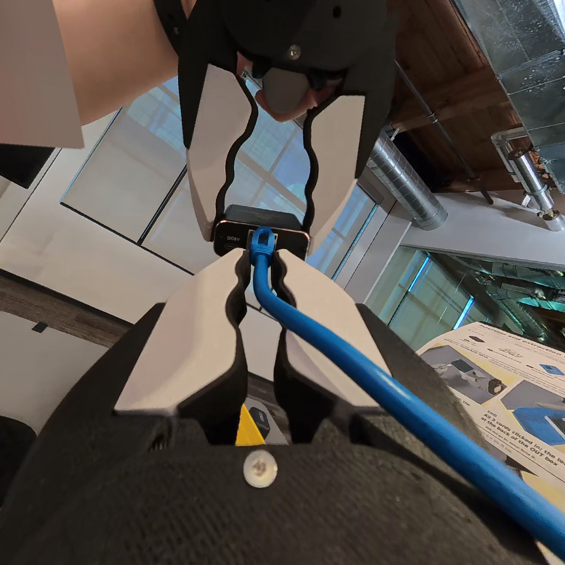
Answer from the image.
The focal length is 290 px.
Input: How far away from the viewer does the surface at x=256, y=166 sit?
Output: Approximately 10.1 ft
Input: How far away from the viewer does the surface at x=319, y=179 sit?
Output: Approximately 0.5 ft
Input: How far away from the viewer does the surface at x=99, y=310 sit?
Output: Approximately 8.7 ft
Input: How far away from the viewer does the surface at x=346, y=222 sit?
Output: Approximately 12.5 ft
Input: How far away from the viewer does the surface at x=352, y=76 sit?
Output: Approximately 0.4 ft
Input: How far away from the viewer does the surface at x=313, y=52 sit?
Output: Approximately 0.4 ft
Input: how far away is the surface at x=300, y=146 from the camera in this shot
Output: Approximately 10.7 ft
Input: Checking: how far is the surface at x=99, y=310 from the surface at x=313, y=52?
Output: Approximately 10.1 ft
